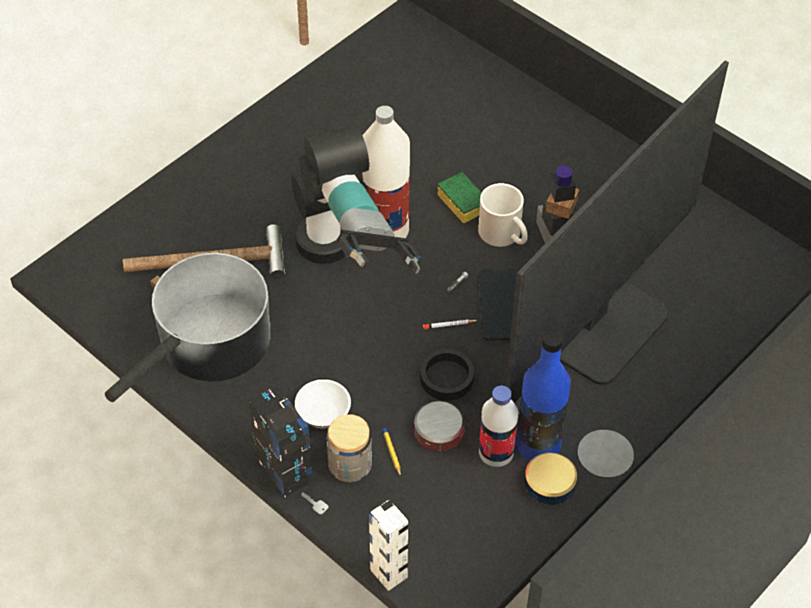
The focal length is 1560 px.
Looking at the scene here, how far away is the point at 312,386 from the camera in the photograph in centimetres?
268.6

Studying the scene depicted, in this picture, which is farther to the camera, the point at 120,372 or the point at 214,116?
the point at 214,116

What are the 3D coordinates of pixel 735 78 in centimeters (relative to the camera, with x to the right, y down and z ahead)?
(94.5, -64.7, 446.4)

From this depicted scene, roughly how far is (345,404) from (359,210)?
1.175ft

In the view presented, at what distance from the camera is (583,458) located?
262.9 centimetres

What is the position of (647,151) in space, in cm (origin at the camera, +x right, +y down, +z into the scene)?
(38.7, -24.4, 249.5)

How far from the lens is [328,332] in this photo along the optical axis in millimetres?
2794

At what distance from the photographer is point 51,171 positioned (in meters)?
4.232

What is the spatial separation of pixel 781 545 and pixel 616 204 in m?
1.119

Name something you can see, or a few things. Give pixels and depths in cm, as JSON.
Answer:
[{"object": "can", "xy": [438, 426], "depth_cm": 263.1}, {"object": "bottle", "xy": [389, 170], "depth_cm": 275.1}]

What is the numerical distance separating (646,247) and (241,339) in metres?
0.734

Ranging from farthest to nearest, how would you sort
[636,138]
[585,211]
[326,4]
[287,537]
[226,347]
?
1. [326,4]
2. [287,537]
3. [636,138]
4. [226,347]
5. [585,211]

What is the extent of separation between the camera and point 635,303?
9.267 feet

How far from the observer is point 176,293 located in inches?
109.82

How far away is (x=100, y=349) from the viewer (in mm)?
2769

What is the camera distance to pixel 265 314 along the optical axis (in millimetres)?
2694

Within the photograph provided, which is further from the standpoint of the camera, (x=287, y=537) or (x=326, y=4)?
(x=326, y=4)

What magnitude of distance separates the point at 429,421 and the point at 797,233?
2.665 feet
